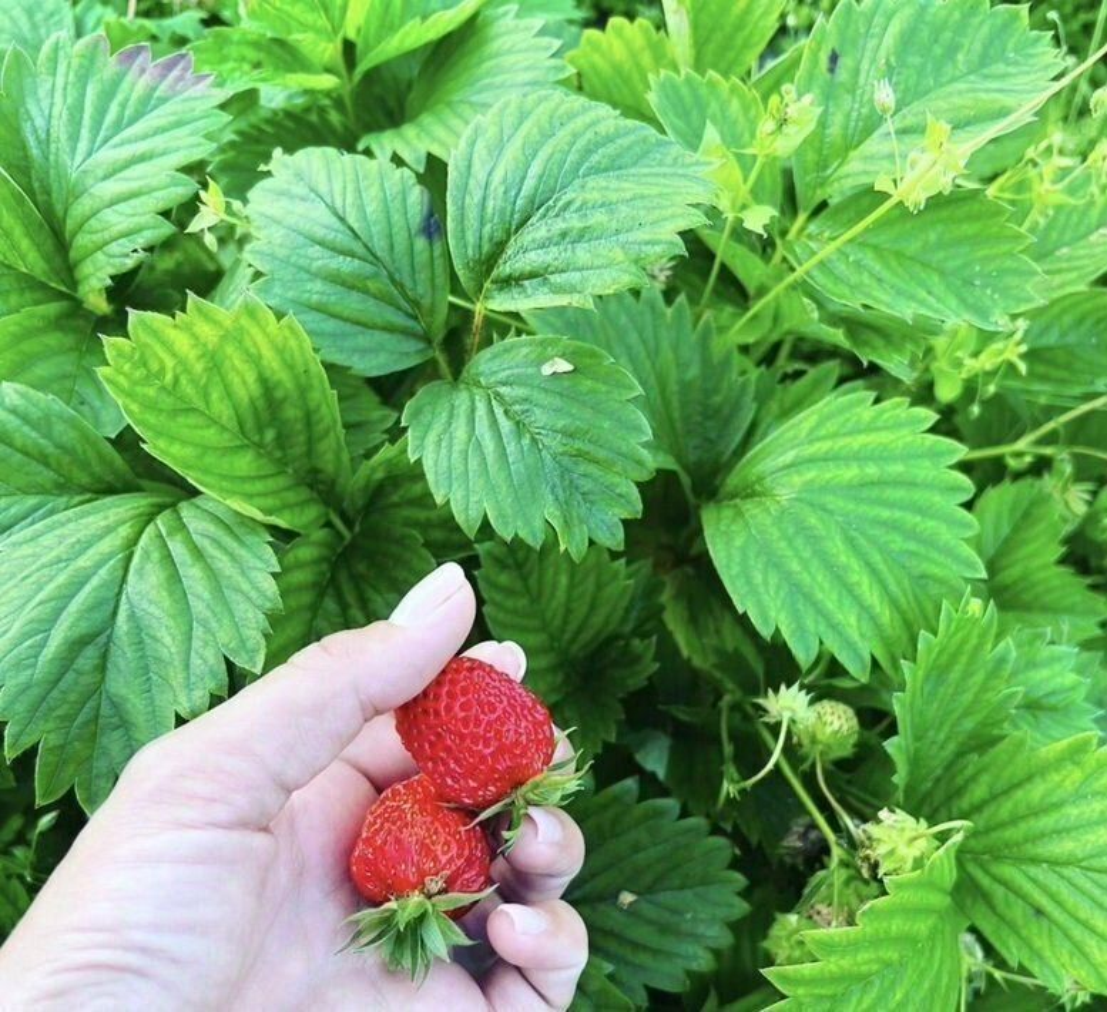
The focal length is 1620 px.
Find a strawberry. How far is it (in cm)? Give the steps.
Location: (416, 875)
Opposite edges: (412, 977), (425, 777)
Apparent size = sqrt((425 - 412)^2 + (977 - 777)^2) = 200 px
Real size ≈ 3.3 cm
Depth = focal length * real size / apparent size = 1620 * 3.3 / 200 = 26.7 cm
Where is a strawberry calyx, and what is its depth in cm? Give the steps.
Location: (413, 928)
Opposite edges: (344, 949), (495, 887)
Apparent size = sqrt((495 - 344)^2 + (949 - 887)^2) = 163 px
Real size ≈ 2.7 cm
Depth = focal length * real size / apparent size = 1620 * 2.7 / 163 = 26.8 cm
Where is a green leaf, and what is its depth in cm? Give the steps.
Location: (845, 530)
Opposite edges: (771, 633), (922, 411)
Apparent size = sqrt((922 - 771)^2 + (633 - 411)^2) = 268 px
Real size ≈ 5.3 cm
Depth = focal length * real size / apparent size = 1620 * 5.3 / 268 = 32.0 cm
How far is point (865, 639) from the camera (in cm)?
31.1
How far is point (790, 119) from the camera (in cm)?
30.9
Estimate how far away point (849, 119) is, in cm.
34.0
